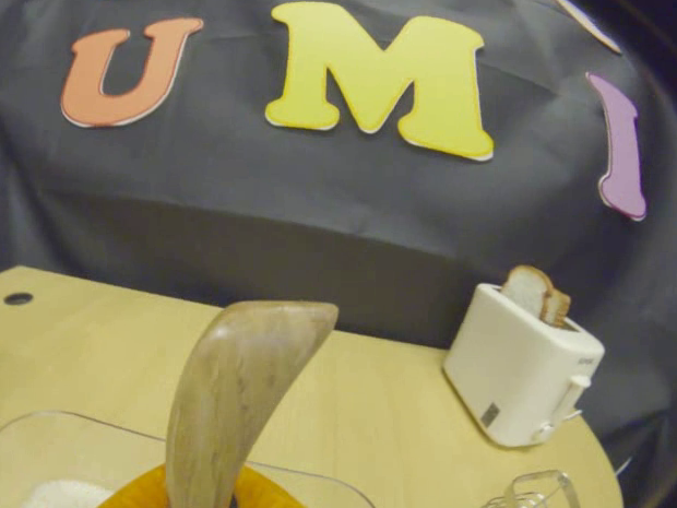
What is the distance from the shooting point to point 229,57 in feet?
1.88

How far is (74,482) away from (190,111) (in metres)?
0.66

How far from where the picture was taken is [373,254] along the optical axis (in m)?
0.59

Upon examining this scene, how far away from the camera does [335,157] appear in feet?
1.90

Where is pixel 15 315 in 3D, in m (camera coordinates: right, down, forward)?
(-0.468, 0.081, 0.366)

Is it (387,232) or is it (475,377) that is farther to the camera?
(387,232)

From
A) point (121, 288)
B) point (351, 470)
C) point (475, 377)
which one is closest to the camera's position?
point (351, 470)

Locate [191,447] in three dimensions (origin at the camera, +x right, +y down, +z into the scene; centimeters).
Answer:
(-3.2, 5.2, 6.9)

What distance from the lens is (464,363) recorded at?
48.8cm

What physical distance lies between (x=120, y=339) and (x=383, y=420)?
350 mm

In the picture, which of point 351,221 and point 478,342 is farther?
point 351,221

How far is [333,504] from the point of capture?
21.8 cm

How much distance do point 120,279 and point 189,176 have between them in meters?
0.29

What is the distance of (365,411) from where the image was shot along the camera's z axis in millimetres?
366

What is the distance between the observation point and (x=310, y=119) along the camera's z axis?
573mm

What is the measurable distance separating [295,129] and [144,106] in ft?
1.01

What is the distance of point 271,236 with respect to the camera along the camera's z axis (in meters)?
0.60

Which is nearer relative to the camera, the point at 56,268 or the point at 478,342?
the point at 478,342

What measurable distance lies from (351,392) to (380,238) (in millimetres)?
286

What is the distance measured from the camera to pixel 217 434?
7.2 cm

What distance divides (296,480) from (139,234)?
1.918 ft

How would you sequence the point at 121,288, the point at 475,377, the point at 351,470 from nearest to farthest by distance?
the point at 351,470
the point at 475,377
the point at 121,288

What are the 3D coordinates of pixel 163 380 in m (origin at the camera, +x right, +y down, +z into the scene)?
(-0.183, 0.153, 0.329)
